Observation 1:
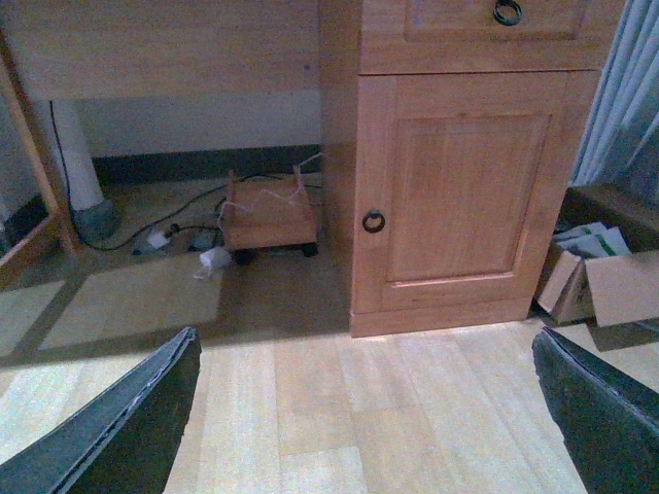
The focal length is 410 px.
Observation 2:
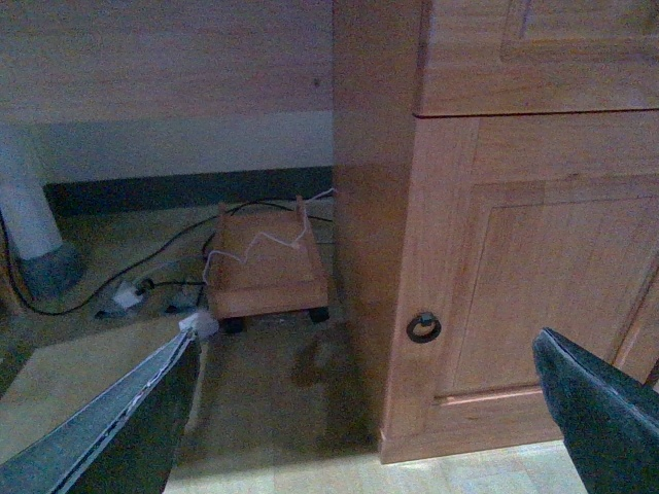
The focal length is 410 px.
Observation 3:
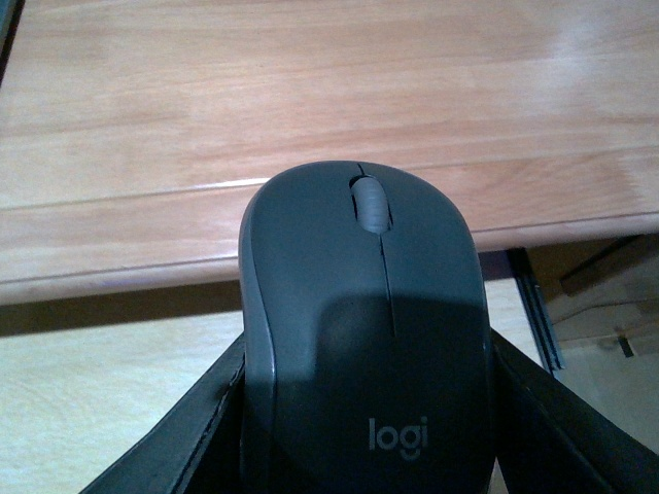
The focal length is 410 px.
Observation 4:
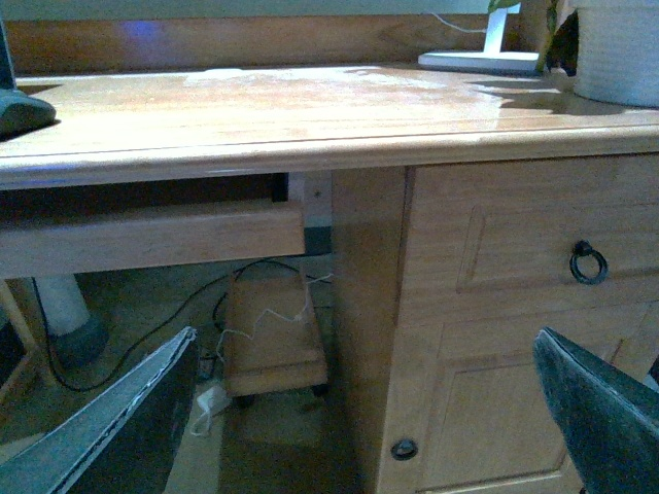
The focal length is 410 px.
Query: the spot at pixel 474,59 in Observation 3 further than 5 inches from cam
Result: Yep.
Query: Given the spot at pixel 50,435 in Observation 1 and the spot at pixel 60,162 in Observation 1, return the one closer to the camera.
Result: The spot at pixel 50,435 in Observation 1.
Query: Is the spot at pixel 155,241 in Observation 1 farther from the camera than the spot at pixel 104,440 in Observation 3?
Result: Yep.
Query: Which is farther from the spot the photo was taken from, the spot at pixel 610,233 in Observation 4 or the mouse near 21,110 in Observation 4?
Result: The spot at pixel 610,233 in Observation 4.
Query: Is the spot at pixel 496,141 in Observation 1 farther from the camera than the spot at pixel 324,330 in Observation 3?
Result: Yep.
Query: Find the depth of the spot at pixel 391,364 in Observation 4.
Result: 20.2 inches.
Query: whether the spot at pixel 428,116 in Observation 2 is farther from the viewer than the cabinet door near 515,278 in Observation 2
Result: Nope.
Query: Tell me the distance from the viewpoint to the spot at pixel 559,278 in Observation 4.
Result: 18.4 inches.
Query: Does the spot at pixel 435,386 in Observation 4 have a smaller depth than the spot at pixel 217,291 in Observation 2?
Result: Yep.
